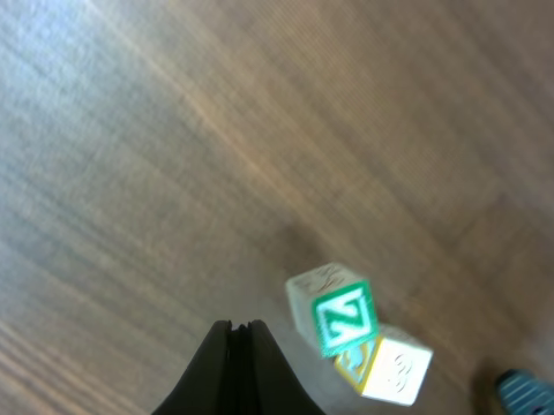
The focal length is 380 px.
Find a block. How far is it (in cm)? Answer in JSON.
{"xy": [330, 300], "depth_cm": 16.5}
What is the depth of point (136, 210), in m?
0.172
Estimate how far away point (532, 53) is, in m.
0.211
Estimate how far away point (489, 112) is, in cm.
20.9
